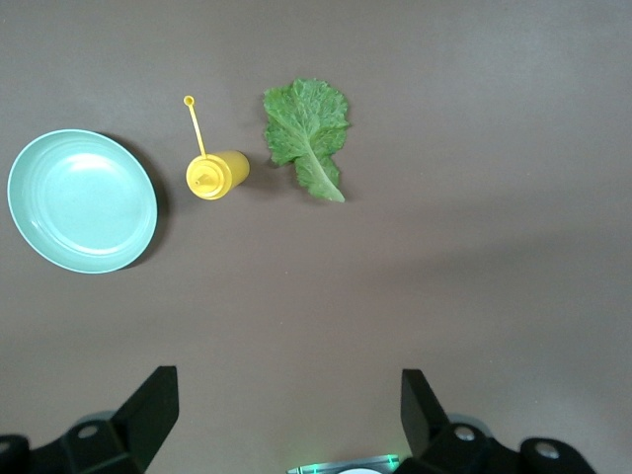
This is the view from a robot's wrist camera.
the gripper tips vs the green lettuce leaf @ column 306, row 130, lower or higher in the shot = lower
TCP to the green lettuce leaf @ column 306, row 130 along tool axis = 36.1 cm
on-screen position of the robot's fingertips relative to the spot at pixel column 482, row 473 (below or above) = above
